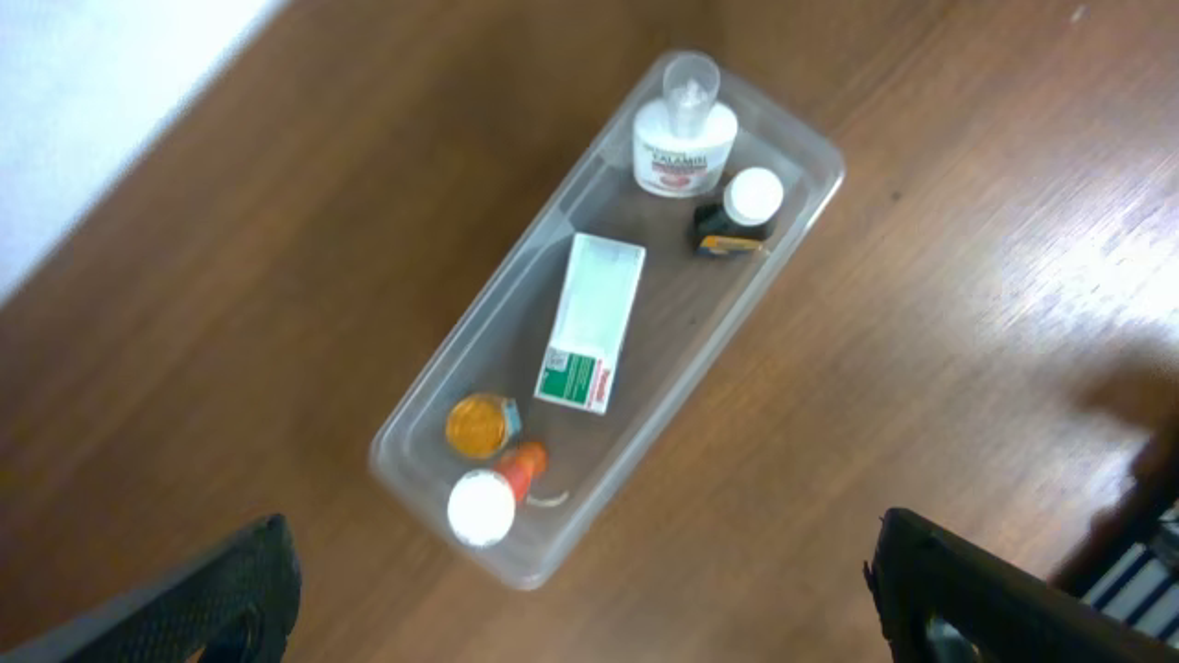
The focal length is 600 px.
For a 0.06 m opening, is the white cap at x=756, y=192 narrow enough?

Yes

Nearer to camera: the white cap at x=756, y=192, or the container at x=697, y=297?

The white cap

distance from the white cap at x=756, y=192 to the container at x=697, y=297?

~13 cm

